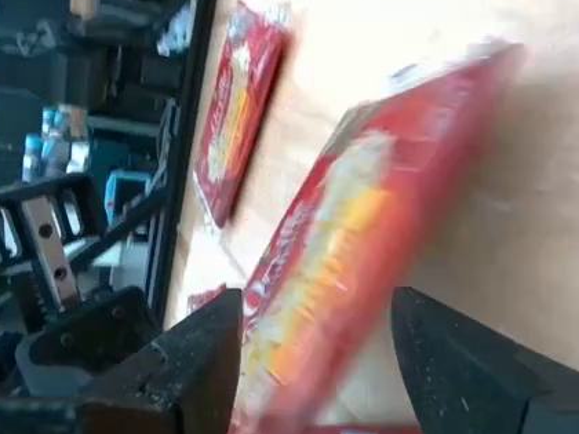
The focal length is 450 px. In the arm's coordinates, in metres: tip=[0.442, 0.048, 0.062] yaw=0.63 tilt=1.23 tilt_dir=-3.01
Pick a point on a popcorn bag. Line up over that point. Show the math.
Popcorn bag: at (257, 31)
Where the gripper would land: (510, 299)
Offset right in the picture ≈ -0.192 m
Offset up in the picture ≈ 0.185 m
Picture right, in the arm's axes = (cos(yaw), sin(yaw)) = (cos(0.63), sin(0.63)) = (0.808, 0.589)
Picture up, in the arm's axes = (-sin(yaw), cos(yaw)) = (-0.589, 0.808)
Move = offset right × picture right + offset up × picture up = -0.192 × (0.808, 0.589) + 0.185 × (-0.589, 0.808) = (-0.264, 0.036) m
New position = tip + move = (0.442, 0.048) + (-0.264, 0.036) = (0.178, 0.084) m
Length of the move = √((-0.264)² + 0.036²) = 0.266 m
Lined up to begin with (within 0.02 m)? 0.266 ≥ 0.02, so no
